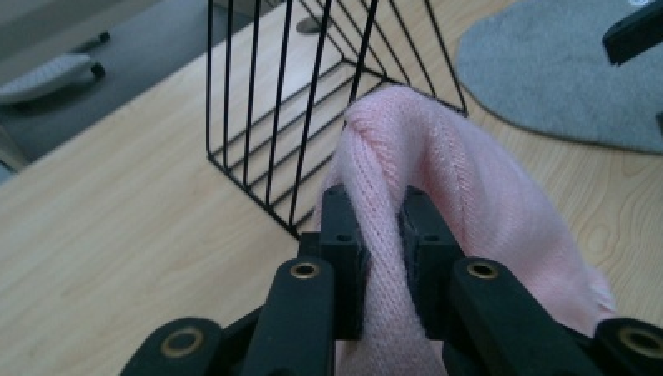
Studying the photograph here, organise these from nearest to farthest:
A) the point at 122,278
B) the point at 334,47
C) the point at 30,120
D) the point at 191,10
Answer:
the point at 122,278
the point at 334,47
the point at 30,120
the point at 191,10

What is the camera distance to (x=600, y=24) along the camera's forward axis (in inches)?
14.88

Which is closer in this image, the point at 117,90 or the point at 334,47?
the point at 334,47

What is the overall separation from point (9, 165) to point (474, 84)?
138.8cm

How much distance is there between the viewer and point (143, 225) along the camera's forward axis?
308 mm

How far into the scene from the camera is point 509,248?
14.8cm

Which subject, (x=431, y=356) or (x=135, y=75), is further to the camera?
(x=135, y=75)

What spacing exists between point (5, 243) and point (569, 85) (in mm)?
531

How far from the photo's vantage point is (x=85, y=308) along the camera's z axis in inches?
10.55

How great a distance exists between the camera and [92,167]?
14.35 inches

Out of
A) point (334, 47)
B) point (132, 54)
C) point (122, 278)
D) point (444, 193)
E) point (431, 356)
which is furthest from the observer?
point (132, 54)

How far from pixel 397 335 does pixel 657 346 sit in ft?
0.144

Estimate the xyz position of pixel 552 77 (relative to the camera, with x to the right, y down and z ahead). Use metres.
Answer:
(0.211, -0.106, 0.340)

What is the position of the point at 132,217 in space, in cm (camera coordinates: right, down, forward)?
(-17.5, 2.6, 31.6)

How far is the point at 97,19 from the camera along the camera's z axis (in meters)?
1.139

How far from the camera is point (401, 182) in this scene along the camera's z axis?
0.317 ft

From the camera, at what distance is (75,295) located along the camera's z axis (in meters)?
0.277

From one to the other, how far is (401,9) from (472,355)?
475 mm

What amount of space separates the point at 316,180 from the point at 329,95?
0.110 metres

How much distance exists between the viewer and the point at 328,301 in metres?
0.063

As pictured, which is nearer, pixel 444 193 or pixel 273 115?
pixel 444 193

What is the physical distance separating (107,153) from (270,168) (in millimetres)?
205

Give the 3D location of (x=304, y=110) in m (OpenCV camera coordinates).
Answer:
(-0.027, -0.078, 0.366)
